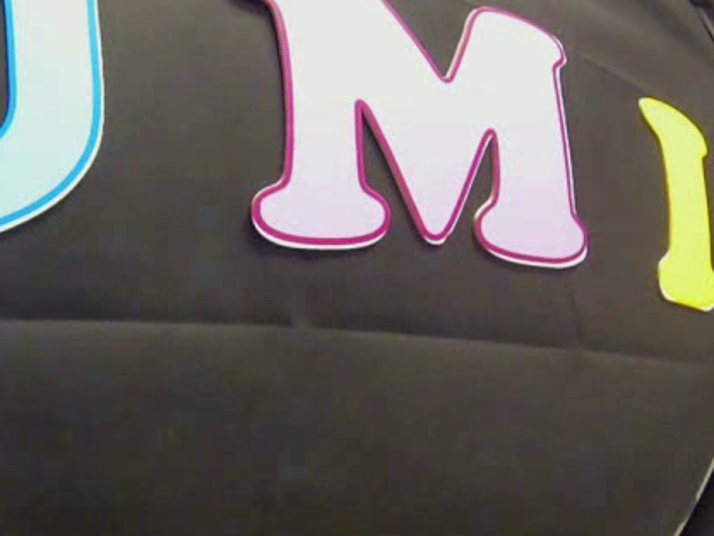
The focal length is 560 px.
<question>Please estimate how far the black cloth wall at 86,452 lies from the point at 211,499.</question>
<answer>around 118 mm</answer>
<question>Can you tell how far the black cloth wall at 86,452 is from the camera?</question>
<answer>around 378 mm</answer>
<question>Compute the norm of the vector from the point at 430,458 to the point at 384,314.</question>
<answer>around 163 mm</answer>
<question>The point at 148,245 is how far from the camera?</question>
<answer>around 397 mm</answer>
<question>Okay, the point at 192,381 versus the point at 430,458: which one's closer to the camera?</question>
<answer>the point at 192,381</answer>
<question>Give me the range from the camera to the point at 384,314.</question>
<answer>around 477 mm</answer>
